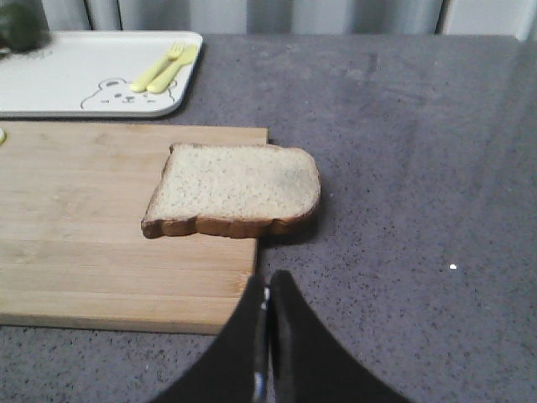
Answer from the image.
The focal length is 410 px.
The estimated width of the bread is 0.136 metres.
